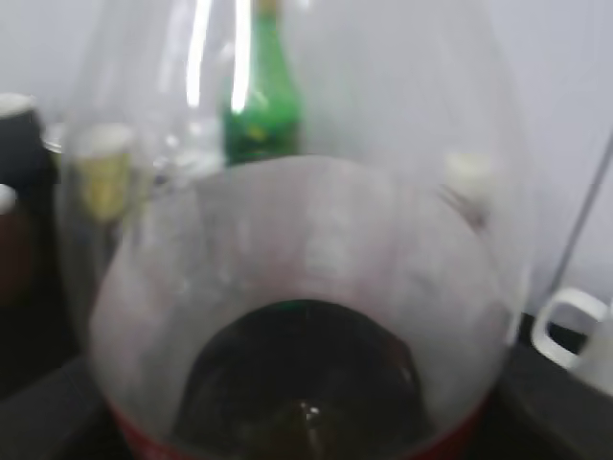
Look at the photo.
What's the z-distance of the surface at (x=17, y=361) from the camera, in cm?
27.5 cm
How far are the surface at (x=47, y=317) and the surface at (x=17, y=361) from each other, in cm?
3.8 cm
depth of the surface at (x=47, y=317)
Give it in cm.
30.8 cm
